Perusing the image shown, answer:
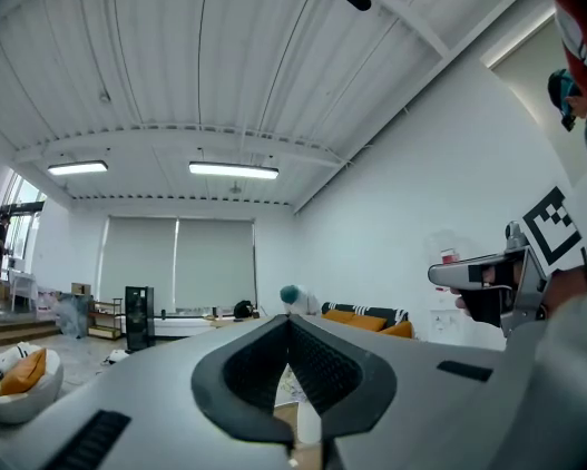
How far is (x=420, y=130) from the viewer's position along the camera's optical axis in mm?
1351

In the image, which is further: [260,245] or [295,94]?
[260,245]

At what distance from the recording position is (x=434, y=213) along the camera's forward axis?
1311 millimetres

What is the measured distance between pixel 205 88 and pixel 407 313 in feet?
9.85

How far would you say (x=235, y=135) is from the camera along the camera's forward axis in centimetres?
177.4

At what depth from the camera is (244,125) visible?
1.59 metres

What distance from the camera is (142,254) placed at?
265.3 cm

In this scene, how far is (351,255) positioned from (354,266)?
169 mm

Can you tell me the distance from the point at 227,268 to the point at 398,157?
346.7 centimetres

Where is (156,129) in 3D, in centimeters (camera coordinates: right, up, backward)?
(-157.3, 121.7, -139.3)

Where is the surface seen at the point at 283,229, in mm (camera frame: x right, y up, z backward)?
(-231, 115, -3861)

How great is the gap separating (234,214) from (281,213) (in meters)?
1.08

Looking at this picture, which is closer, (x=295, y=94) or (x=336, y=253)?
(x=295, y=94)

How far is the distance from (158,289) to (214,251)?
1.38m

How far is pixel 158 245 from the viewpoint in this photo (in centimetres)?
283.7

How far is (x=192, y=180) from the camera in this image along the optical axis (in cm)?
252.8

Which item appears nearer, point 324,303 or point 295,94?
point 295,94

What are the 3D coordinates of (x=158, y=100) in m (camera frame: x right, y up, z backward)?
(-1.332, 1.342, -1.098)

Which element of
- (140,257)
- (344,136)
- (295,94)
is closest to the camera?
(295,94)

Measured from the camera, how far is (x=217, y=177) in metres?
2.58

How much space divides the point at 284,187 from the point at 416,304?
109.07 inches

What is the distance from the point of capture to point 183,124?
1456mm

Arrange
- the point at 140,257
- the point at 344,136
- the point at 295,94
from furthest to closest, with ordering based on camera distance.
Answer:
the point at 140,257 → the point at 344,136 → the point at 295,94
